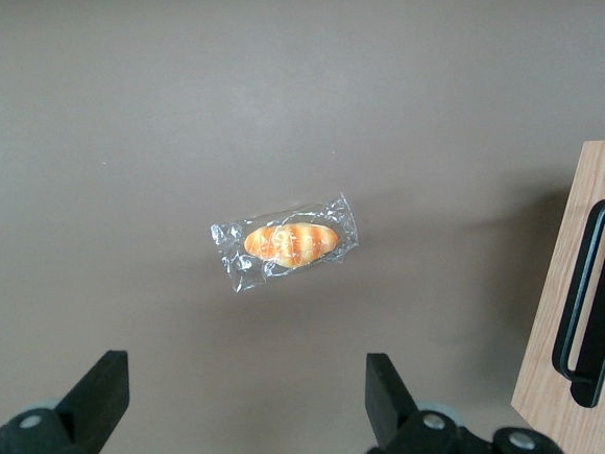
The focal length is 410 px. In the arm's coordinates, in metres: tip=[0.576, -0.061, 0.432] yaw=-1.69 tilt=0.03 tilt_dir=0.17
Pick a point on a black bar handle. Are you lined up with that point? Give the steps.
Black bar handle: at (587, 376)
Where the gripper would land: (266, 204)
Error right in the image ~ 0.290 m
Error up in the image ~ -0.126 m
Image right, in the arm's axes = (cos(yaw), sin(yaw)) = (cos(-1.69), sin(-1.69)) = (-0.119, -0.993)
Image up, in the arm's axes = (-sin(yaw), cos(yaw)) = (0.993, -0.119)
Move = error right * image right + error up * image up = 0.290 * (-0.119, -0.993) + (-0.126) * (0.993, -0.119) = (-0.160, -0.273) m
New position = tip + move = (0.576, -0.061) + (-0.160, -0.273) = (0.416, -0.334) m
Distance to move = sqrt((-0.160)**2 + (-0.273)**2) = 0.316 m
Lined up (within 0.02 m)? 0.316 >= 0.02, so no
